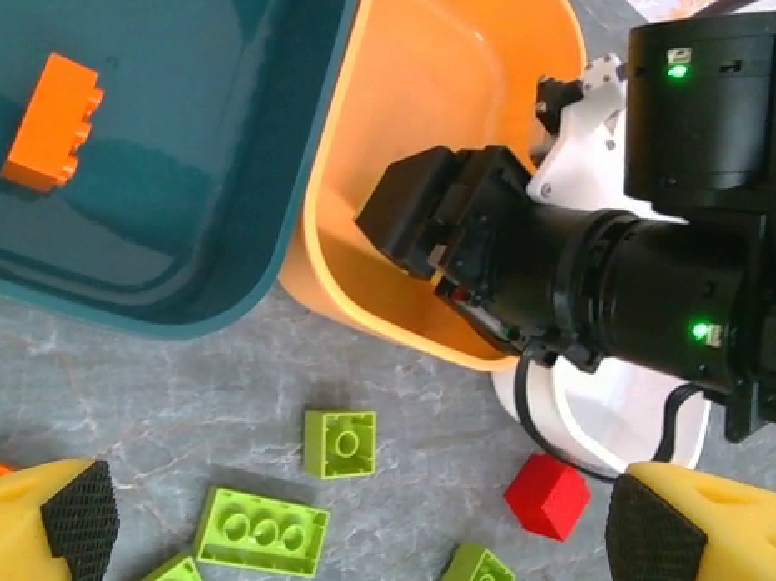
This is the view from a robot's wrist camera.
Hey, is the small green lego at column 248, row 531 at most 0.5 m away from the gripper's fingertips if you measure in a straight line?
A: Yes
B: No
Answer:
A
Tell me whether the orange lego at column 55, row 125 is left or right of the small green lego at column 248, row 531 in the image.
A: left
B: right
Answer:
A
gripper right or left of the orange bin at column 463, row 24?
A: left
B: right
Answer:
A
